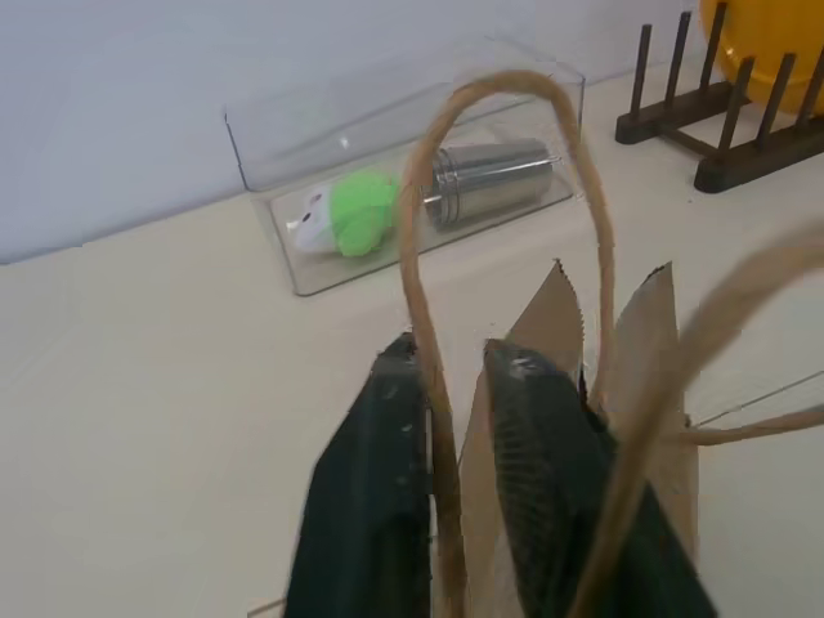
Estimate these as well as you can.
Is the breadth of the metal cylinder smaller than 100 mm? Yes
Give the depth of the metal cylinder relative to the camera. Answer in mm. 372 mm
